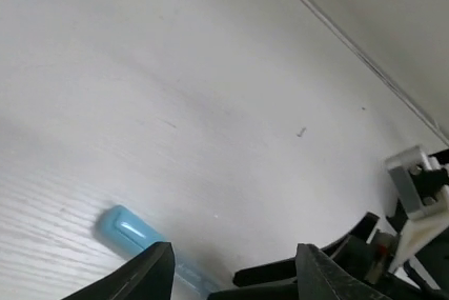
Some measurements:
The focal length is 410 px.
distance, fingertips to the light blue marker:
13.7 centimeters
